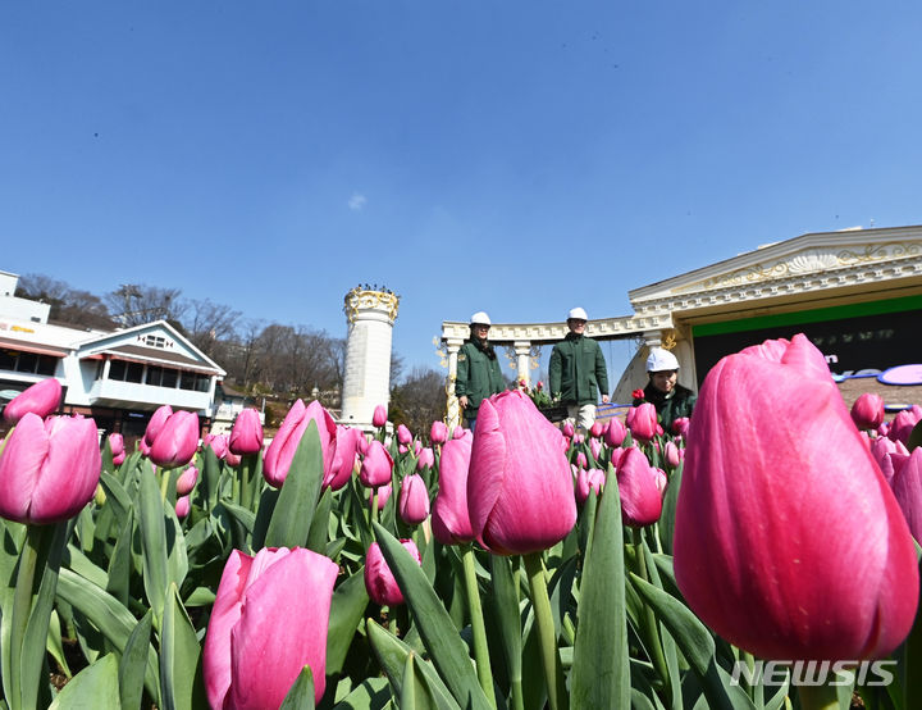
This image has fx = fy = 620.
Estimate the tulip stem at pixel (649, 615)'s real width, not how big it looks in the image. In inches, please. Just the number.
0.4

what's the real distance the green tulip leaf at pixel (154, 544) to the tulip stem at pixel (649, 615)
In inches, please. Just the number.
16.8

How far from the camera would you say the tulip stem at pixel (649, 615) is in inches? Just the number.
19.7

